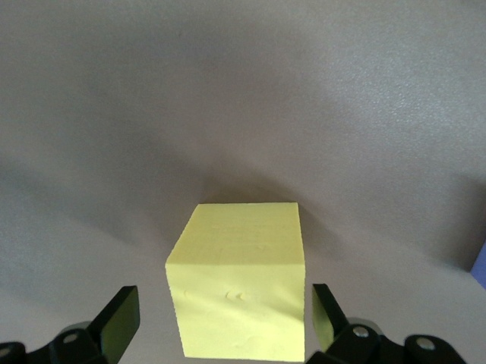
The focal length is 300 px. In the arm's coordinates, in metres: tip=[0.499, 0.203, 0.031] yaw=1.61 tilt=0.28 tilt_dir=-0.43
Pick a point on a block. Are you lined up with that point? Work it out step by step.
Block: pixel (238, 280)
Going straight down, the gripper lands at: (225, 290)
Offset right in the picture ≈ 0.012 m
Offset up in the picture ≈ 0.027 m
Picture right, in the arm's axes = (cos(yaw), sin(yaw)) = (cos(1.61), sin(1.61)) = (-0.039, 0.999)
Picture up, in the arm's axes = (-sin(yaw), cos(yaw)) = (-0.999, -0.039)
Move = offset right × picture right + offset up × picture up = 0.012 × (-0.039, 0.999) + 0.027 × (-0.999, -0.039) = (-0.027, 0.011) m
Goal = tip + move = (0.499, 0.203) + (-0.027, 0.011) = (0.472, 0.214) m
Length of the move = √((-0.027)² + 0.011²) = 0.029 m
Lined up (within 0.02 m)? 0.029 ≥ 0.02, so no
